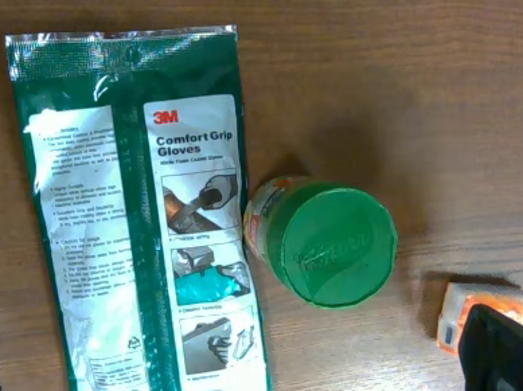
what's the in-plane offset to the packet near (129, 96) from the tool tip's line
Relative to where the gripper currently aims, the packet near (129, 96) lies 55 mm to the left and 3 mm up.
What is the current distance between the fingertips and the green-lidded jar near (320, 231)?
The gap between the jaw tips and the green-lidded jar near (320, 231) is about 141 mm.
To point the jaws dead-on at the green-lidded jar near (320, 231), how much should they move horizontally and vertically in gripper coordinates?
The alignment correction needed for the green-lidded jar near (320, 231) in the end effector's frame is 53 mm to the right and 48 mm down.
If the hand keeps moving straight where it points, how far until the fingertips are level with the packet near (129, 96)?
Along the gripper's pointing direction, the packet near (129, 96) lies ahead of the fingertips by 198 mm.
